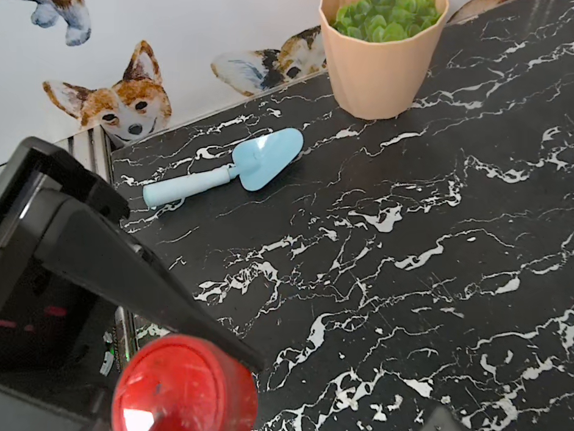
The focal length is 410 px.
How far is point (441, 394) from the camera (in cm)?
35.2
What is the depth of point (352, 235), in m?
0.440
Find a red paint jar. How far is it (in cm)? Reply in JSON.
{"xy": [186, 392], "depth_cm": 10.3}
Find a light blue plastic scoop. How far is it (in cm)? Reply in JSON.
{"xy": [263, 155], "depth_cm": 49.4}
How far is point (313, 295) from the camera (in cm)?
41.5
